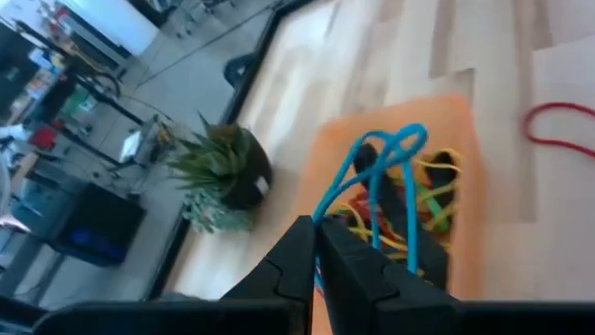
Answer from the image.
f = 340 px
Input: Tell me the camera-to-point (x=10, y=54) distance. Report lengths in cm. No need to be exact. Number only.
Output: 246
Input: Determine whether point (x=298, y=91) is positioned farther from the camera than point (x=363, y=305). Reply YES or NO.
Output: YES
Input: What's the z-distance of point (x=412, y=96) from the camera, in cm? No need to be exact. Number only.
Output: 35
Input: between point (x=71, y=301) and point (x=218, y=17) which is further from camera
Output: point (x=218, y=17)
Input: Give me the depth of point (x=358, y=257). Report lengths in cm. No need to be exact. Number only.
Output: 8
